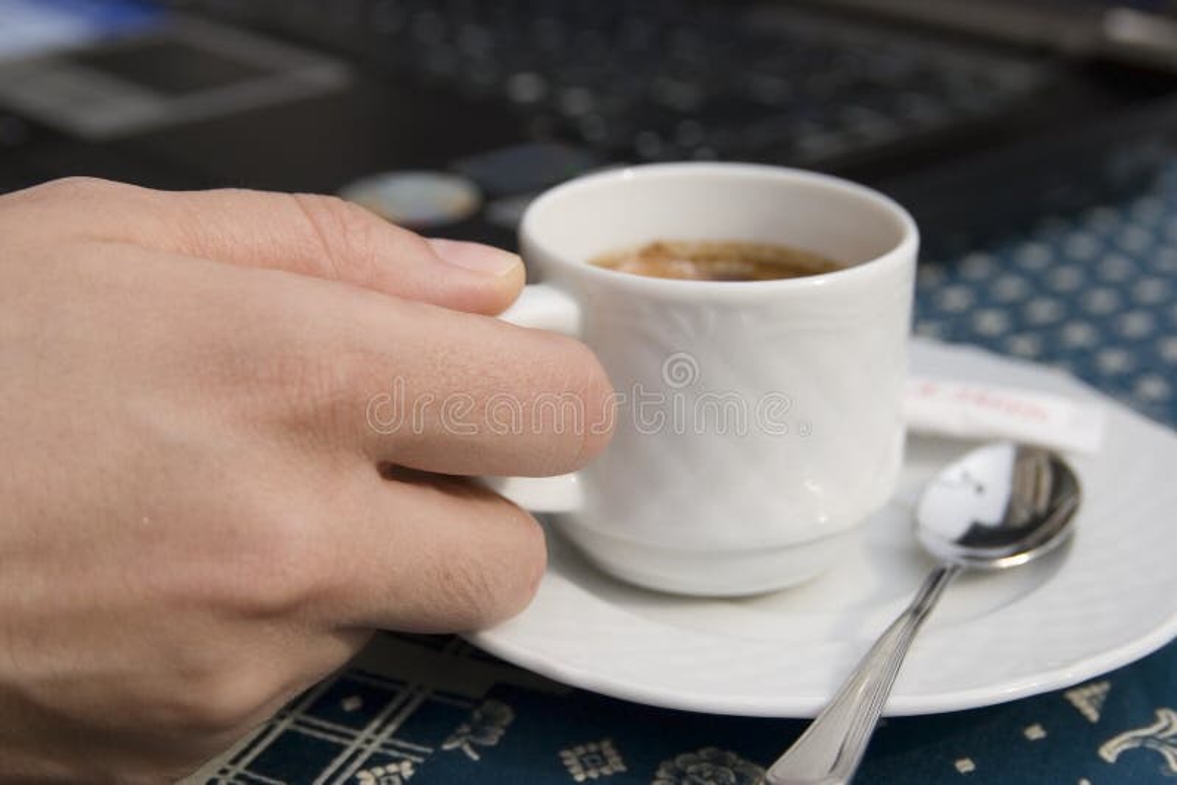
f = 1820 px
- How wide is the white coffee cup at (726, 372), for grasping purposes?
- About 6.6 cm.
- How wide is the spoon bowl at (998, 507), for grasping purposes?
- About 2.8 cm.
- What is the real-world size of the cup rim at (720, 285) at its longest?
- About 6.3 cm.
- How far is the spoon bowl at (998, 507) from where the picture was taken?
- About 30.7 cm.
